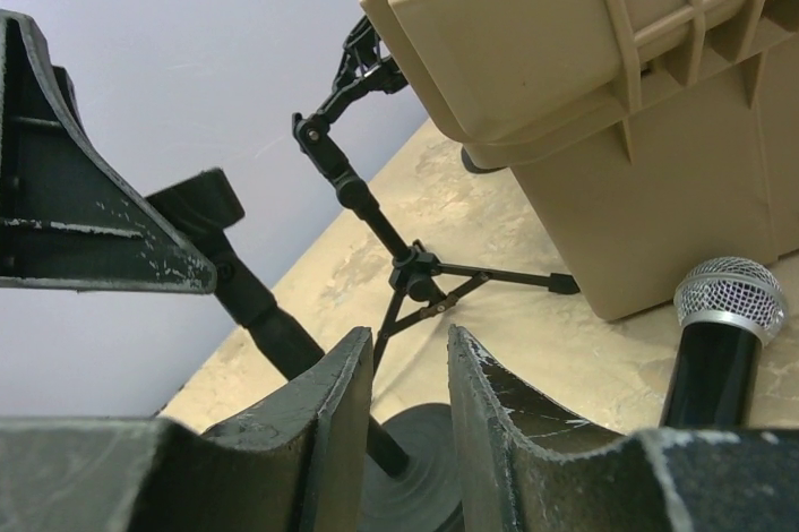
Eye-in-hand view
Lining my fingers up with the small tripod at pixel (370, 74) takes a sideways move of 0.022 m to the left.
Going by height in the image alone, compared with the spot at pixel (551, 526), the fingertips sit higher.
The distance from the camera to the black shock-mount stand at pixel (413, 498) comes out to 0.292 m.
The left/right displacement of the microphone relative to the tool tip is 0.161 m to the right.
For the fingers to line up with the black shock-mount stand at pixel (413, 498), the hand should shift 0.004 m to the right.
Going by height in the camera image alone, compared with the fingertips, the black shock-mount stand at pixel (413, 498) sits lower.
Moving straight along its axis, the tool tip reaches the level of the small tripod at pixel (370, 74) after 0.212 m.
